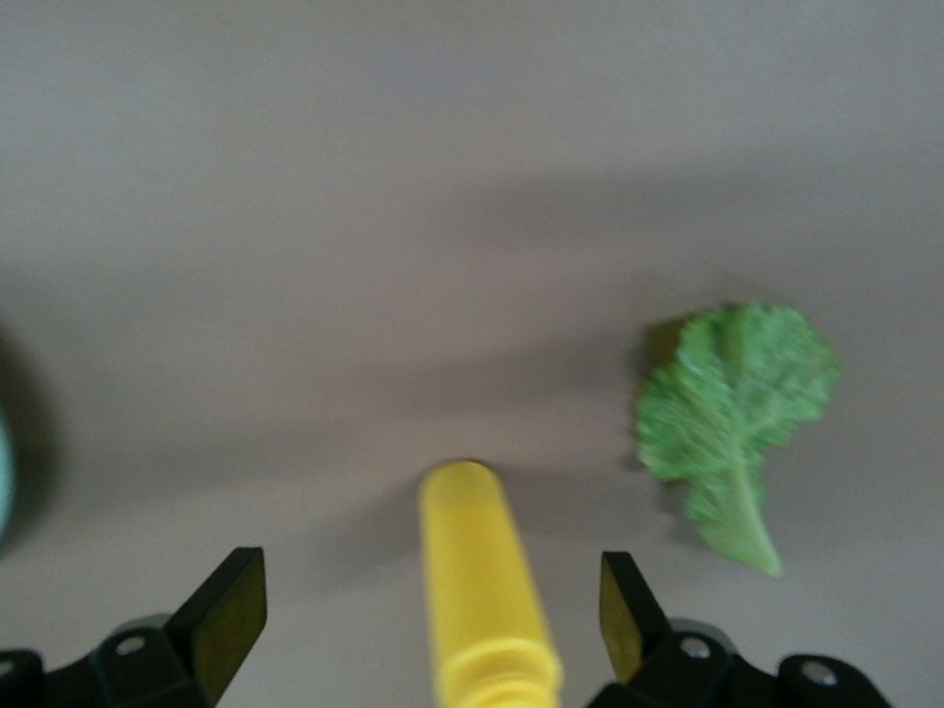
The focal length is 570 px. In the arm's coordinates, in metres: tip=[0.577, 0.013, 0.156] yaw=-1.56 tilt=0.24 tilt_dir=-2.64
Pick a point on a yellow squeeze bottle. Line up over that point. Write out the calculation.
Yellow squeeze bottle: at (496, 660)
Where the gripper would land: (418, 372)
Error right in the image ≈ 0.021 m
Error up in the image ≈ -0.065 m
Image right, in the arm's axes = (cos(yaw), sin(yaw)) = (cos(-1.56), sin(-1.56)) = (0.011, -1.000)
Image up, in the arm's axes = (-sin(yaw), cos(yaw)) = (1.000, 0.011)
Move = error right · image right + error up · image up = 0.021 · (0.011, -1.000) + (-0.065) · (1.000, 0.011) = (-0.065, -0.022) m
Target = tip + move = (0.577, 0.013) + (-0.065, -0.022) = (0.512, -0.009) m
Length of the move = √((-0.065)² + (-0.022)²) = 0.069 m
Lined up before moving (within 0.02 m)? 0.069 ≥ 0.02, so no
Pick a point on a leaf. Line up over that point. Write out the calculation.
Leaf: at (752, 372)
Where the gripper would land: (418, 372)
Error right in the image ≈ 0.185 m
Error up in the image ≈ -0.003 m
Image right, in the arm's axes = (cos(yaw), sin(yaw)) = (cos(-1.56), sin(-1.56)) = (0.011, -1.000)
Image up, in the arm's axes = (-sin(yaw), cos(yaw)) = (1.000, 0.011)
Move = error right · image right + error up · image up = 0.185 · (0.011, -1.000) + (-0.003) · (1.000, 0.011) = (-0.001, -0.185) m
Target = tip + move = (0.577, 0.013) + (-0.001, -0.185) = (0.576, -0.172) m
Length of the move = √((-0.001)² + (-0.185)²) = 0.185 m
Lined up before moving (within 0.02 m)? 0.185 ≥ 0.02, so no
